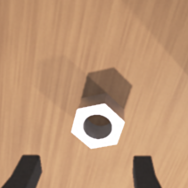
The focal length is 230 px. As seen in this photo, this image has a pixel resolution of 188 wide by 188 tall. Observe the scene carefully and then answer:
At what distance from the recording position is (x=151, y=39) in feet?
0.558

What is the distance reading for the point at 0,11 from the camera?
0.176 meters

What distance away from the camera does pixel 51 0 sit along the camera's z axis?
0.549 ft

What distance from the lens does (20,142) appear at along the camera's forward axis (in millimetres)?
230

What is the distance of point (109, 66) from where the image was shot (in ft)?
0.603

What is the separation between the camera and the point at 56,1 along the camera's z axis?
167 mm

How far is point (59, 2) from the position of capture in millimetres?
167
